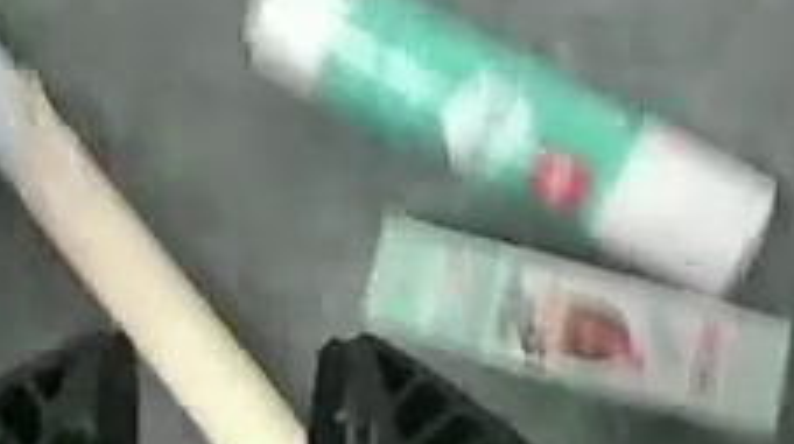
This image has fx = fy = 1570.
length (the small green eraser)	2.3 inches
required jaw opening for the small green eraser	0.7 inches
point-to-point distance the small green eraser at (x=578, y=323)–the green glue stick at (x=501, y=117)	1.3 inches
